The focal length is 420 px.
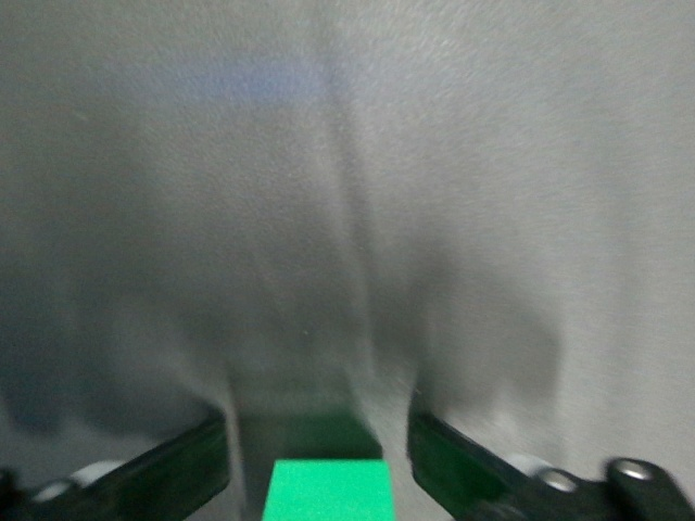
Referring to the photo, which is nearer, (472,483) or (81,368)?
(472,483)

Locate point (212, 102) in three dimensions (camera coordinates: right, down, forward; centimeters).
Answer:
(-3.6, -4.3, 11.0)

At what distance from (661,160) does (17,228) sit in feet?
0.59

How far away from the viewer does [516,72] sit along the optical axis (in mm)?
108

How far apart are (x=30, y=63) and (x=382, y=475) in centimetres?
14.6

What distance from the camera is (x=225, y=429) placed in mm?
133

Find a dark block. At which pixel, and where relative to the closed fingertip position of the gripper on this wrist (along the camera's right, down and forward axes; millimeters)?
(310, 433), offset (-3, -8, -30)

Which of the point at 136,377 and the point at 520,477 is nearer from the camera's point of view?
the point at 520,477

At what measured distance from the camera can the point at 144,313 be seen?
0.12 metres

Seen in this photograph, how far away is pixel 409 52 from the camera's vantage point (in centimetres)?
10.7

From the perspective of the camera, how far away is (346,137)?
0.367 ft

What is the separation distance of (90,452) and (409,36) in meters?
0.16

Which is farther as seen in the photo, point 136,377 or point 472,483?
point 136,377

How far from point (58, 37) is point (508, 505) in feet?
0.53

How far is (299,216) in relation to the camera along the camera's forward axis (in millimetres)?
117

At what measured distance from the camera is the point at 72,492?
100 mm

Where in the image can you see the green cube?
[327,492]

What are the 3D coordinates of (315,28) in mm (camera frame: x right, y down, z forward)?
(-9, -60, 105)

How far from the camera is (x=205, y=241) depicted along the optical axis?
119 mm
